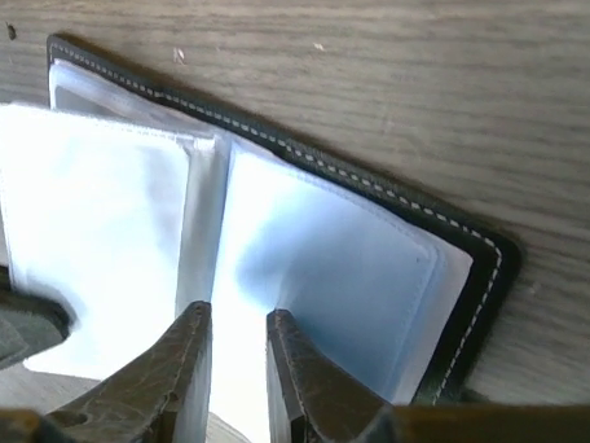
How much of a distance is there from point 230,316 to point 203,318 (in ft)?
0.123

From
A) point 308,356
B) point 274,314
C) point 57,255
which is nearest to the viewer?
point 308,356

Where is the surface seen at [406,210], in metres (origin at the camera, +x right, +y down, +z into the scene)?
(0.023, -0.002, 0.121)

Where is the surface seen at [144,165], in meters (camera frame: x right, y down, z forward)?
(-0.039, -0.014, 0.142)

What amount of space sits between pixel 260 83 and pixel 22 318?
0.097m

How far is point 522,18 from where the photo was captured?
9.8 cm

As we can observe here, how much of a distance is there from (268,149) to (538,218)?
0.064 metres

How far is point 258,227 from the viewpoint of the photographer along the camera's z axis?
14.7 cm

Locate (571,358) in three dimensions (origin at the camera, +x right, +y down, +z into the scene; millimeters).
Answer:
(53, 27, 111)

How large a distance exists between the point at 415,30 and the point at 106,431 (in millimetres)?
89

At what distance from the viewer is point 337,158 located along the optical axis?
0.129 metres

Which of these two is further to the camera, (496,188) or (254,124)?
(254,124)

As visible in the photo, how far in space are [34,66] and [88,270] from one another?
0.085 meters

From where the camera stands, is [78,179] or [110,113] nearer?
[78,179]

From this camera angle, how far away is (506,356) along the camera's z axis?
11.9 cm

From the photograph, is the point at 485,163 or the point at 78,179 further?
the point at 78,179

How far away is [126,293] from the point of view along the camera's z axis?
163 millimetres

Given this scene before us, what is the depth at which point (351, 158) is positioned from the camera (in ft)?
0.418

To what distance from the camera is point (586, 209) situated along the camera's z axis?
0.332 feet

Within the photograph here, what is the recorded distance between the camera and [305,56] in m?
0.126

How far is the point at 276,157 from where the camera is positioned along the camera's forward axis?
0.139 m

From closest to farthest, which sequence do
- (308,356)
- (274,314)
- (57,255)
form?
(308,356) < (274,314) < (57,255)
